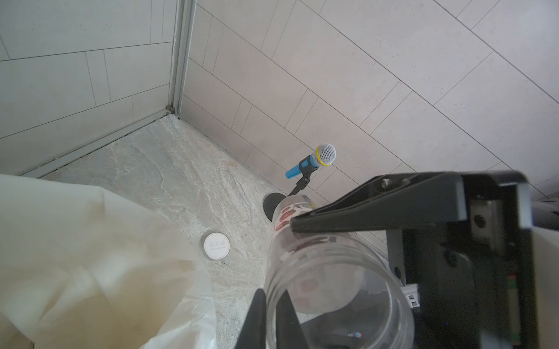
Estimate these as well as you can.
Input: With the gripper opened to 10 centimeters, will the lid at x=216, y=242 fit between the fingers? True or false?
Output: True.
